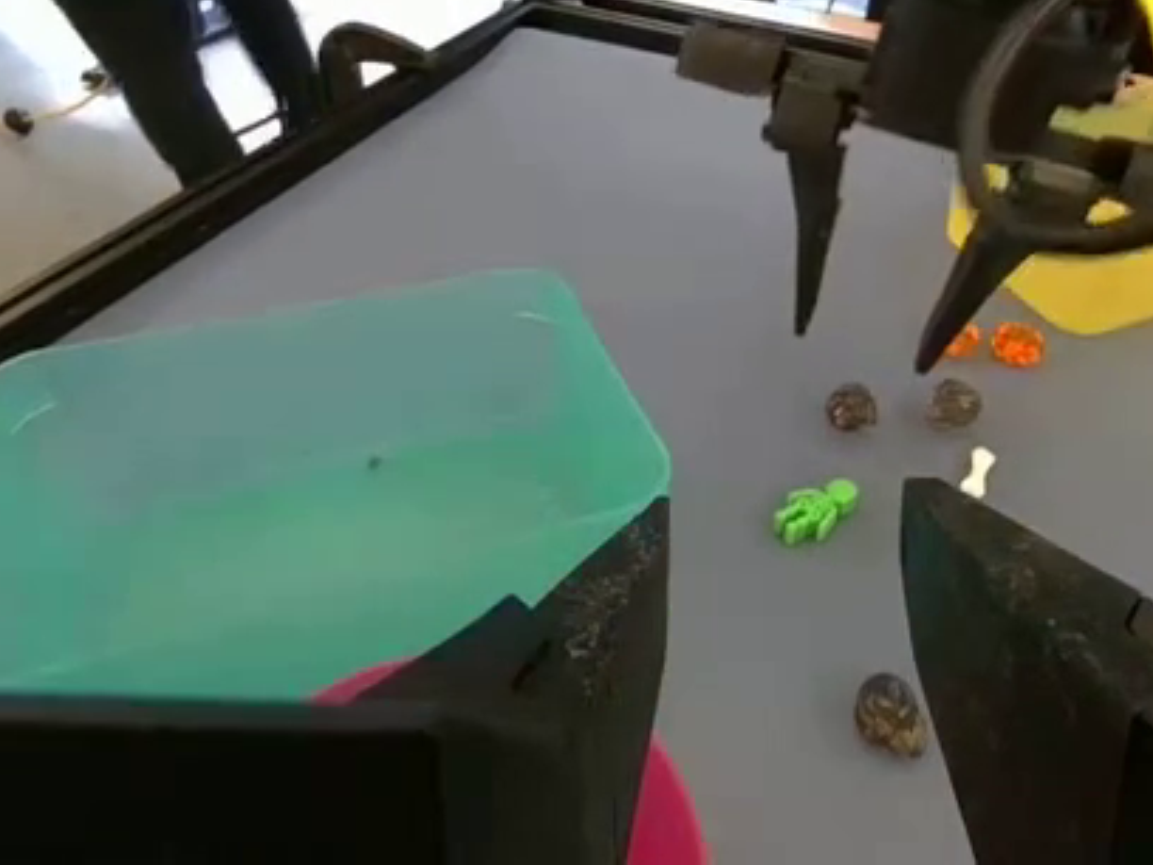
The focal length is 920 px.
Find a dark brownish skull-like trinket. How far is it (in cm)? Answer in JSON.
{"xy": [888, 713], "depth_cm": 26.8}
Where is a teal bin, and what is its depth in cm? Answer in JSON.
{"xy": [267, 493], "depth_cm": 33.1}
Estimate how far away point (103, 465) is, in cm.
30.9
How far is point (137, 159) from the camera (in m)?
2.167
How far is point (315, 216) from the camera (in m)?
0.480
